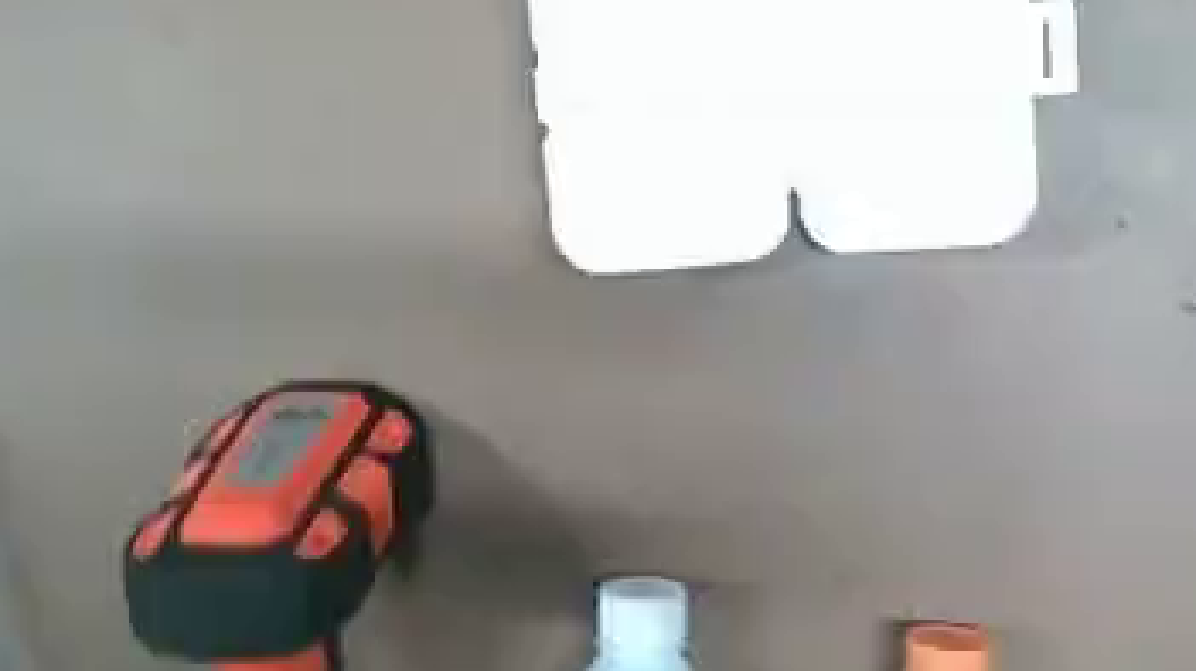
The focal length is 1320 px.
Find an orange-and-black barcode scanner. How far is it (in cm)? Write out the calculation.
Position in the image: (301, 488)
Endpoints: (124, 564), (339, 630)
Size in the image = sqrt((339 - 124)^2 + (630 - 564)^2) = 225 px
Real size ≈ 6.0 cm
Distance = focal length * real size / size in the image = 1320 * 6.0 / 225 = 35.2 cm
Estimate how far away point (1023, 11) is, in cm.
38.7
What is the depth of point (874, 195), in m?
0.410
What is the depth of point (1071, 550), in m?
0.443
